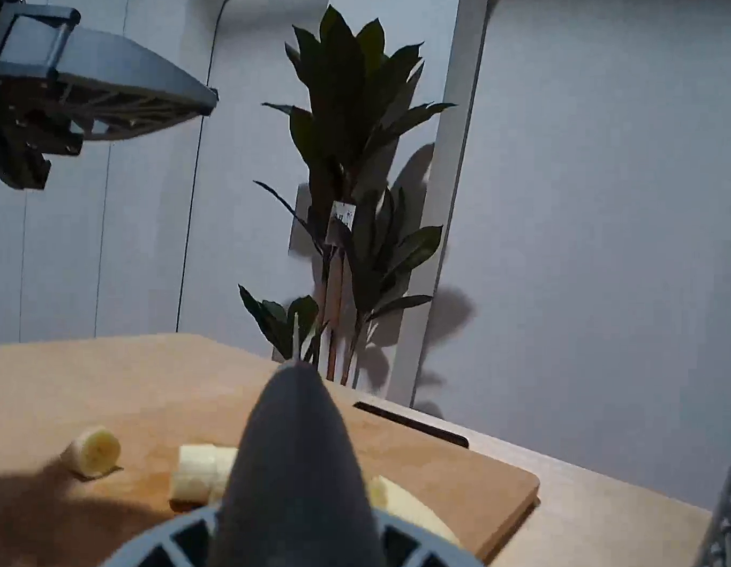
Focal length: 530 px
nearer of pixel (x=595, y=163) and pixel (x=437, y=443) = pixel (x=437, y=443)
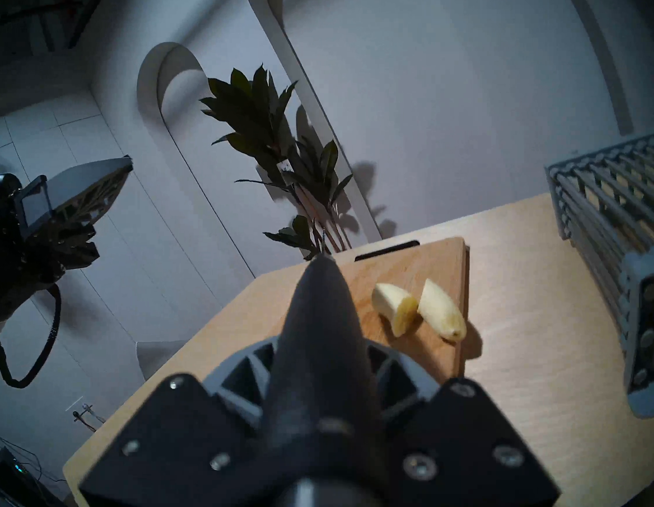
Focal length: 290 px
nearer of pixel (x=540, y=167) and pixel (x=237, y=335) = pixel (x=237, y=335)
